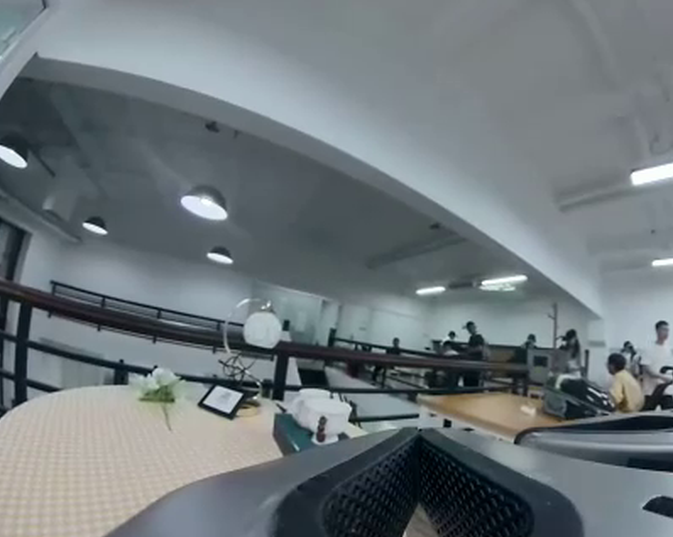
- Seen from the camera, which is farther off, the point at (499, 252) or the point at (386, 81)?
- the point at (499, 252)
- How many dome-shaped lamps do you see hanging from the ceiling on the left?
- I see four dome-shaped lamps hanging there.
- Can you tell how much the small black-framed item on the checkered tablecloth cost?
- No, I can't tell its price from what I see.
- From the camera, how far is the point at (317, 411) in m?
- roughly 0.53m
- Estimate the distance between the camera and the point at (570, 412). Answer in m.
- roughly 0.85m
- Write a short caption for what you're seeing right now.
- A table with a checkered cloth beside a dark railing in a large white-walled room, with people in the background.
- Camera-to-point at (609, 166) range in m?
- roughly 2.11m
